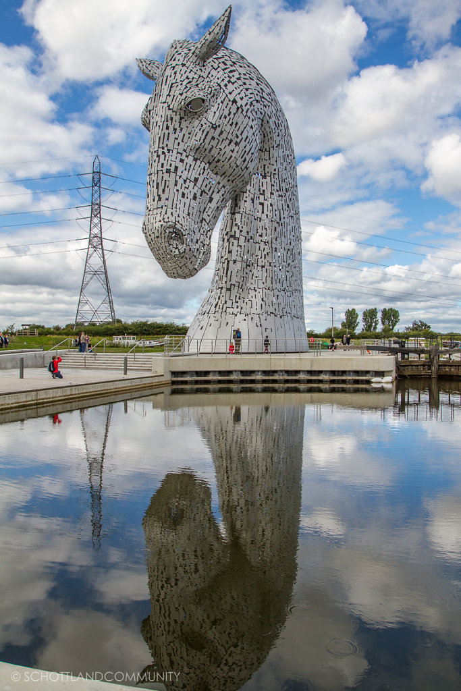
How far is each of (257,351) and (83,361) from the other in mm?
8057

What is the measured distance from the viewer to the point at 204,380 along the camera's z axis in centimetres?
1975

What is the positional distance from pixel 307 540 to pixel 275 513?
2.29 feet

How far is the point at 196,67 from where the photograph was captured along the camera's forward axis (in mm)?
17031

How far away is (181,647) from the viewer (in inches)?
123

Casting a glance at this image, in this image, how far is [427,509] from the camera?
5328 millimetres

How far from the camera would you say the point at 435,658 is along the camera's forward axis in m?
2.96

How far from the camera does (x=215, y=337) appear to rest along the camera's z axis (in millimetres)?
21250

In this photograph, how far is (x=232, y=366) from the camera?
19672mm

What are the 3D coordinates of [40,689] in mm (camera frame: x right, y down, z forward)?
(-827, 1503, 2145)

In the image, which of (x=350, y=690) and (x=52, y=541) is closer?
(x=350, y=690)

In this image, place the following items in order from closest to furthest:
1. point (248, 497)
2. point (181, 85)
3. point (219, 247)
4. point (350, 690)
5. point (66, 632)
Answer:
point (350, 690) < point (66, 632) < point (248, 497) < point (181, 85) < point (219, 247)

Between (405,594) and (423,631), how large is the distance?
0.42m

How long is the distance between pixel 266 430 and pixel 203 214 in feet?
35.0

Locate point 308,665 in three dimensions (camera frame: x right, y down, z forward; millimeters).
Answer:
(457, 1882, 2895)

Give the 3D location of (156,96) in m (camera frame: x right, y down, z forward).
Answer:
(-2.65, -8.88, 17.55)

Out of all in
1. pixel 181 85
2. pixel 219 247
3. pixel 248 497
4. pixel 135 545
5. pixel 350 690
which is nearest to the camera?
pixel 350 690

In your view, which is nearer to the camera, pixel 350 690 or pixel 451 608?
pixel 350 690

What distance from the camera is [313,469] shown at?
271 inches

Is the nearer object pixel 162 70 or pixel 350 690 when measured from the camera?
pixel 350 690

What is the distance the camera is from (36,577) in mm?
3803

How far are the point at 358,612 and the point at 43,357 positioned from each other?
70.5ft

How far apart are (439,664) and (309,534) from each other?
1793 mm
